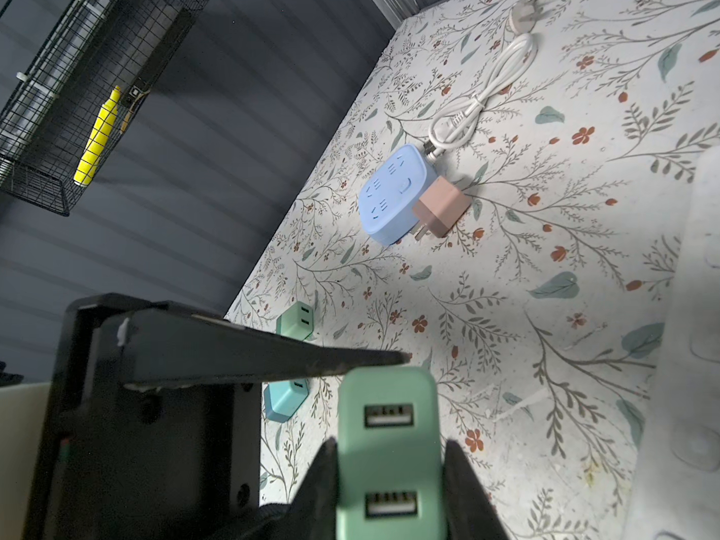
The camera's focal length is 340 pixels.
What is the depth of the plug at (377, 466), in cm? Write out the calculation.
True size ≈ 2.4 cm
Opposite edges: (338, 466), (441, 466)
Size in pixels = 441 - 338 = 103 px
Depth = focal length × true size / size in pixels = 340 × 2.4 / 103 = 7.9 cm
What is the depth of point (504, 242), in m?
0.287
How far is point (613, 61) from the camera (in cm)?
28.8
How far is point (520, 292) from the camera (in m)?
0.257
